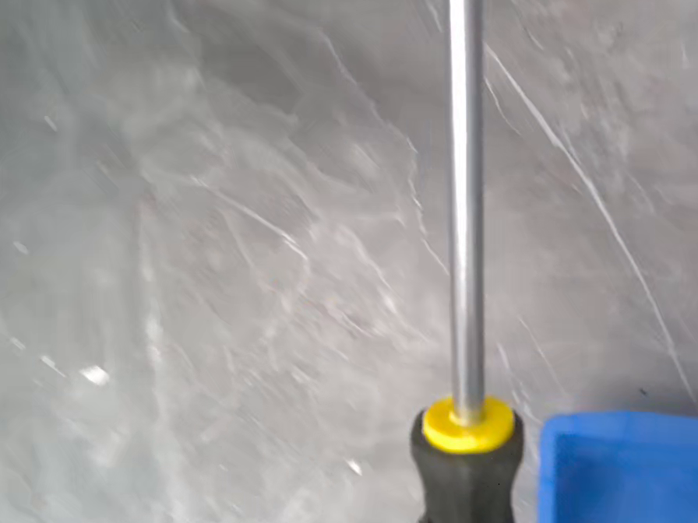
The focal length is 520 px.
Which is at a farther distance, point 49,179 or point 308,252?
point 49,179

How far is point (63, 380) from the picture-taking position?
0.37 metres

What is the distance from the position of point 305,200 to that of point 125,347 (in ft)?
0.47

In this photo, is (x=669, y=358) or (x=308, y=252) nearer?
(x=669, y=358)

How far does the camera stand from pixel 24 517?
33.7 centimetres

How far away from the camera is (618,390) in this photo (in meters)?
0.27

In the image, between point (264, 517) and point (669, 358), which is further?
point (264, 517)

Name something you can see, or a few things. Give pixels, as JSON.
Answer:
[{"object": "screwdriver", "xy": [464, 184]}]

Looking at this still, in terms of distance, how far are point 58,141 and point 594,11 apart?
0.42 m

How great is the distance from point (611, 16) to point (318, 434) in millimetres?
351

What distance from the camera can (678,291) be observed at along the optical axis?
0.28 meters

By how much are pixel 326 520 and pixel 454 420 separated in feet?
0.77

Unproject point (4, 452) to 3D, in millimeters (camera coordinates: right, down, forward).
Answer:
(-196, 106, 359)

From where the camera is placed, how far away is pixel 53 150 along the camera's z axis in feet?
1.51

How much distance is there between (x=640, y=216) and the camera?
301 millimetres

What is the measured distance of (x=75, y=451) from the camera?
34.6 cm

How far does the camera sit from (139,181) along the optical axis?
42.3 centimetres

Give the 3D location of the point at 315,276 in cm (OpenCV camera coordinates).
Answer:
(-1.7, 0.9, 34.9)
